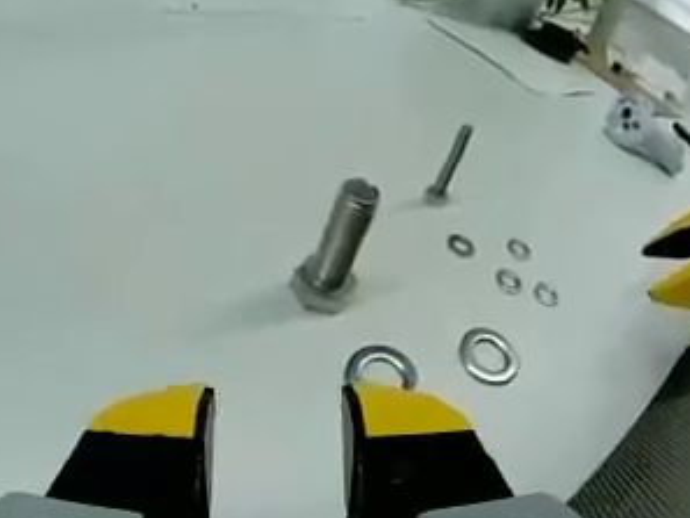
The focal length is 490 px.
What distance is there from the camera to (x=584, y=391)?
0.26 metres

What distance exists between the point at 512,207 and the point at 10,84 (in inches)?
16.15

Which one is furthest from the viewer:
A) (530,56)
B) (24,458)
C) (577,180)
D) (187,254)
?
(530,56)

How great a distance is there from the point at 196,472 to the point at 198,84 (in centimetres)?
35.8

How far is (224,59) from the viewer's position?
0.42 m

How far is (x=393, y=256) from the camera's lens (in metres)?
0.29

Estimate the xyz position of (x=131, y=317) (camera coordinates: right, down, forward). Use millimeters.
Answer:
(-95, 29, 208)

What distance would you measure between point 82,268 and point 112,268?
15mm

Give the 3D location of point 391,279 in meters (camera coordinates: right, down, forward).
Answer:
(0.026, 0.012, 0.279)

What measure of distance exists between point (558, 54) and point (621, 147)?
0.36m

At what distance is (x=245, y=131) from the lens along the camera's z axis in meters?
0.34

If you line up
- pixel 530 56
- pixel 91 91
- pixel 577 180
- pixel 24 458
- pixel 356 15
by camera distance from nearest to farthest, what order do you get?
pixel 24 458 < pixel 91 91 < pixel 577 180 < pixel 356 15 < pixel 530 56

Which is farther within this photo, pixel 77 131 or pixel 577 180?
pixel 577 180

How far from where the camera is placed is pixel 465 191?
1.227ft

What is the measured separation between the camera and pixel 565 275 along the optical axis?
1.096ft

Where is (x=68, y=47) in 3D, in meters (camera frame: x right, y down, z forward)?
(-0.248, -0.185, 0.361)

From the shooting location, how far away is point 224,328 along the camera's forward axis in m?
0.22

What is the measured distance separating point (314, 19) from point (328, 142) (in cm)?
30.9

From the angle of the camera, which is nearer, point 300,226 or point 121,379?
point 121,379

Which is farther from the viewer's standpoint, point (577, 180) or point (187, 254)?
point (577, 180)

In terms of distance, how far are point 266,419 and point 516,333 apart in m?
0.16

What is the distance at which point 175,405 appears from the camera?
0.10m

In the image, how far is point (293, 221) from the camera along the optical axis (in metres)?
0.29
